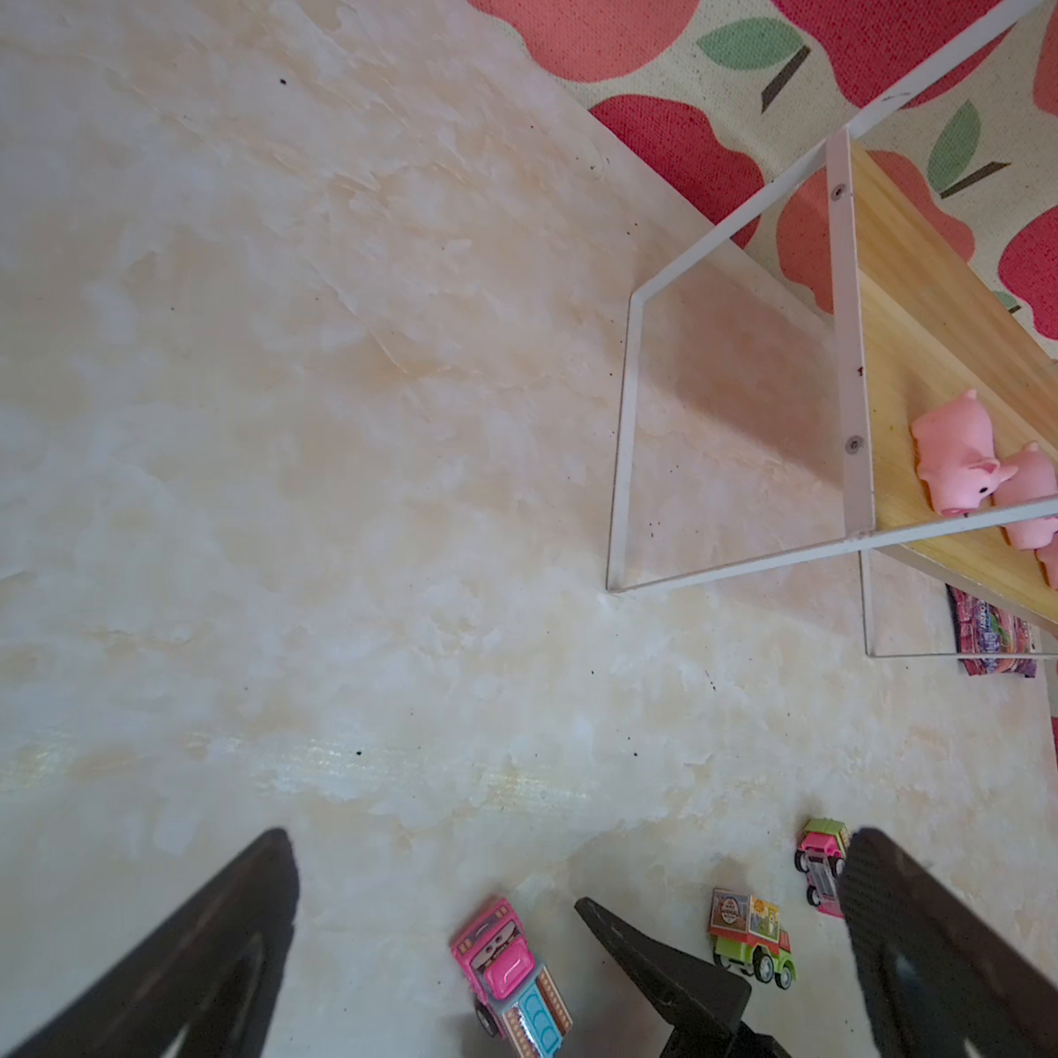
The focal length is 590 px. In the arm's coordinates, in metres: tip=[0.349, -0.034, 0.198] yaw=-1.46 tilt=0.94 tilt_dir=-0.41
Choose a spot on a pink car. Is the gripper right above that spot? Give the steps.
Pink car: at (518, 1001)
Spot straight below the gripper: (306, 775)
Error right in the image ≈ 0.086 m
Error up in the image ≈ -0.084 m
Image right, in the arm's axes = (cos(yaw), sin(yaw)) = (cos(-1.46), sin(-1.46)) = (0.111, -0.994)
Image up, in the arm's axes = (-sin(yaw), cos(yaw)) = (0.994, 0.111)
Move = error right × image right + error up × image up = 0.086 × (0.111, -0.994) + (-0.084) × (0.994, 0.111) = (-0.074, -0.095) m
Target = tip + move = (0.349, -0.034) + (-0.074, -0.095) = (0.275, -0.129) m
Length of the move = √((-0.074)² + (-0.095)²) = 0.120 m
Lined up (within 0.02 m)? 0.120 ≥ 0.02, so no
